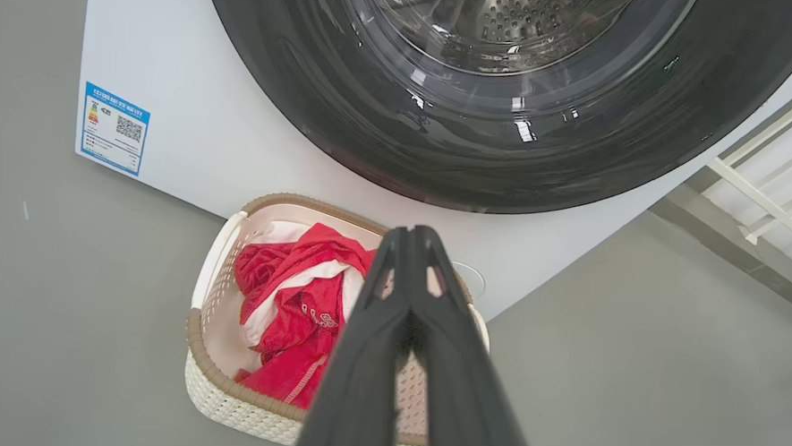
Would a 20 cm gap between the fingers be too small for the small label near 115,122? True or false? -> False.
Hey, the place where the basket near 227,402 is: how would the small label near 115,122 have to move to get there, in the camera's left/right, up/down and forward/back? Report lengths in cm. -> right by 19.3, then down by 22.8, then back by 15.6
